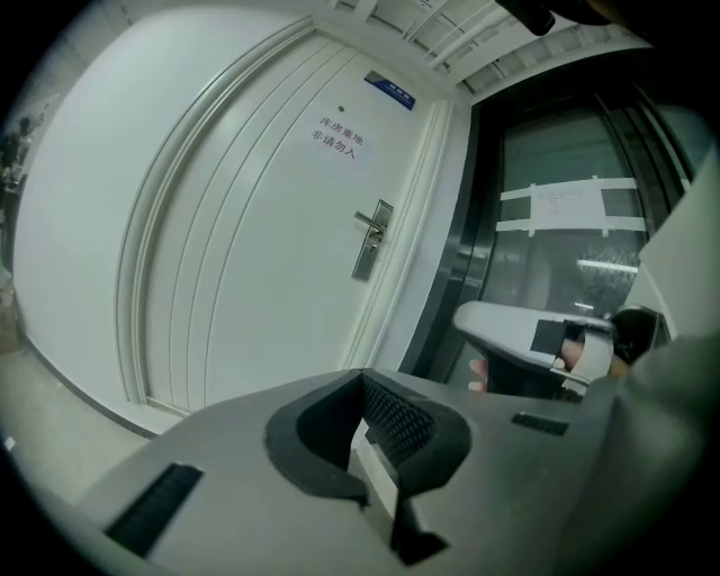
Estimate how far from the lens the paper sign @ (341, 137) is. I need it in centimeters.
Around 55.1 centimeters.

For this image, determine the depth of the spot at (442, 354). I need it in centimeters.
About 74.7 centimeters from the camera.

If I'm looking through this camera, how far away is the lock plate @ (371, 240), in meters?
It's 0.658 meters away.

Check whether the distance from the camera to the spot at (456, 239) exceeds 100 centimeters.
no

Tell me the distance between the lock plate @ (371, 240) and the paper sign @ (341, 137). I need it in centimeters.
~44.4 centimeters

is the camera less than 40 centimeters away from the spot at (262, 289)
no

